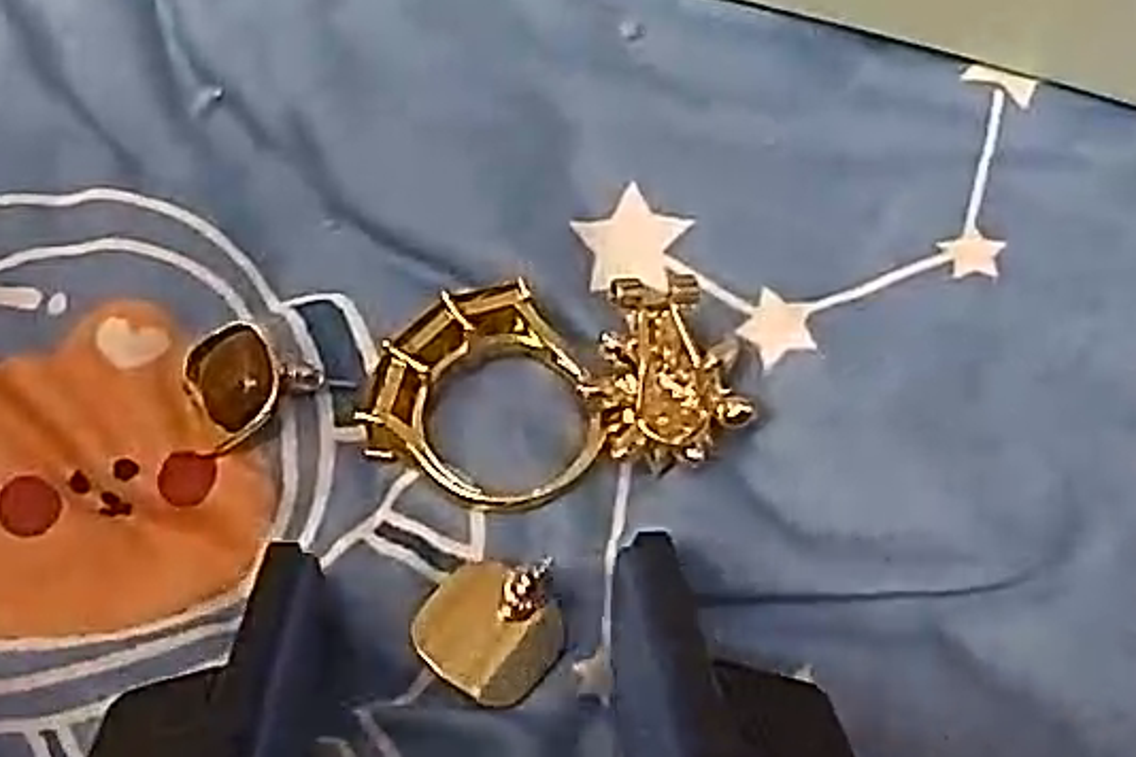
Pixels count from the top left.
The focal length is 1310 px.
If the photo were rotated a quarter turn counterclockwise, would the brown-stone earring end up nearer the top or bottom?
(A) top
(B) bottom

B

Cutting the print down the middle and keeping only the left piece, would you still have most of the brown-stone earring?
(A) no
(B) yes

B

